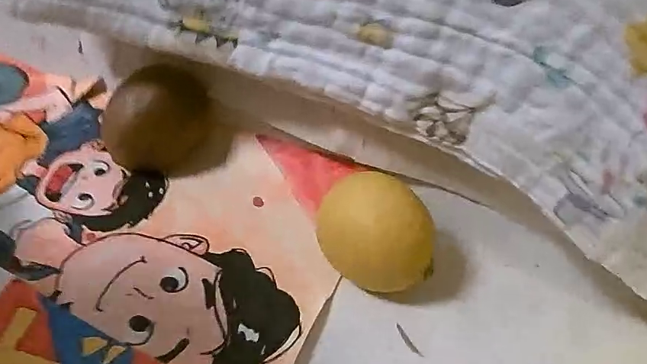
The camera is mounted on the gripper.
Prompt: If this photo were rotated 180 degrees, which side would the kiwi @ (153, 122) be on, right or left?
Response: Right.

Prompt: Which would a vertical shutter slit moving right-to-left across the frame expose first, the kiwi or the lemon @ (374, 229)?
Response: The lemon.

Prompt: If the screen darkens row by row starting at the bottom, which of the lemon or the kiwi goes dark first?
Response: The lemon.

